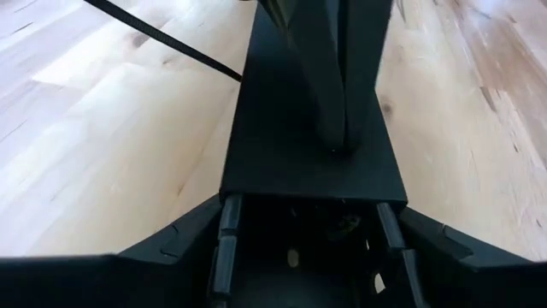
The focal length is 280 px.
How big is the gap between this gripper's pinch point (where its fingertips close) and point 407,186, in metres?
0.054

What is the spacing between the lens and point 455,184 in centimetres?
12.9

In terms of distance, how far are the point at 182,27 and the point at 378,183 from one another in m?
0.210

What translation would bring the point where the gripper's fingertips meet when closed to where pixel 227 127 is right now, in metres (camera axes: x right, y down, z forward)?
(-0.036, -0.034, 0.041)

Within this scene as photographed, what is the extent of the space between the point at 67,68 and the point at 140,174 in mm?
111

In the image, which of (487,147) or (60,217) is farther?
(487,147)

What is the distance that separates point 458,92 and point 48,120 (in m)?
0.252

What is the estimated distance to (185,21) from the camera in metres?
0.235

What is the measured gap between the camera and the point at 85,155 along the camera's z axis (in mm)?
136

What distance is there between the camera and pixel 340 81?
8.4 centimetres

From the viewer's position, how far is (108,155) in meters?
0.136

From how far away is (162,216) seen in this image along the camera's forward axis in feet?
0.379

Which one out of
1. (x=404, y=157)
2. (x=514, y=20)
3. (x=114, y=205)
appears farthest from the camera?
(x=514, y=20)

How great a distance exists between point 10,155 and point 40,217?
4.4 cm

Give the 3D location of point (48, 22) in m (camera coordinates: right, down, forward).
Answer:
(-0.177, -0.104, 0.214)

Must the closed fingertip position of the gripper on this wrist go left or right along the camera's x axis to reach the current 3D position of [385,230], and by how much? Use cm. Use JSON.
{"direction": "right", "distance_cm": 2.0}

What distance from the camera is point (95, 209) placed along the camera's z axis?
11.8cm

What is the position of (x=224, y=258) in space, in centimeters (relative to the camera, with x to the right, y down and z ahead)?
(-1.2, 2.5, 6.7)

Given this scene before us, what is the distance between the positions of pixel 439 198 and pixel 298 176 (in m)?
0.075

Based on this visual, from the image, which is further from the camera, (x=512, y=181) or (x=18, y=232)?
(x=512, y=181)

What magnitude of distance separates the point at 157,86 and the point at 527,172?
211 mm

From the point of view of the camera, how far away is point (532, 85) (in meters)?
0.200

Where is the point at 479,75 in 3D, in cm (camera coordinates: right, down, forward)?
(15.2, -6.0, 20.4)

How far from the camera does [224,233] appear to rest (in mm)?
72

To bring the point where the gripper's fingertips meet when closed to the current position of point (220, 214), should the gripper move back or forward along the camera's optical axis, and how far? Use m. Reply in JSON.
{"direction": "back", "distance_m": 0.027}

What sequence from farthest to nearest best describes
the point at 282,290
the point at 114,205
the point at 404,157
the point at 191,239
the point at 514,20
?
the point at 514,20 > the point at 404,157 > the point at 114,205 > the point at 282,290 > the point at 191,239

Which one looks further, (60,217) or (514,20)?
(514,20)
